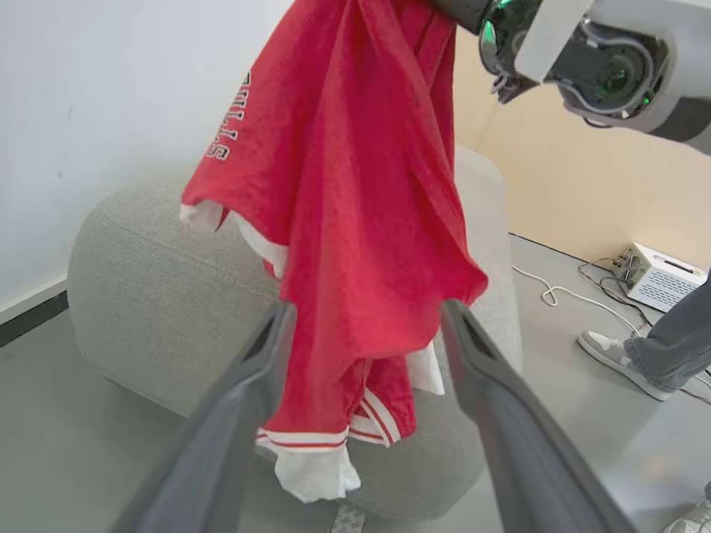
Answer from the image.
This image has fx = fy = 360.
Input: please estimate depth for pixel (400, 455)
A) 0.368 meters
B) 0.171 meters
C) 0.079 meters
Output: A)
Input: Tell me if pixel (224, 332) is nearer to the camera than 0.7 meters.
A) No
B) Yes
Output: B)
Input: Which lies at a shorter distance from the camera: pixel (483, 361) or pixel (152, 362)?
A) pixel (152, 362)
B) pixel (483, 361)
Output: B)
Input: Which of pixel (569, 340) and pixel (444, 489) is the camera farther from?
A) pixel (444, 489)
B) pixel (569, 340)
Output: B)
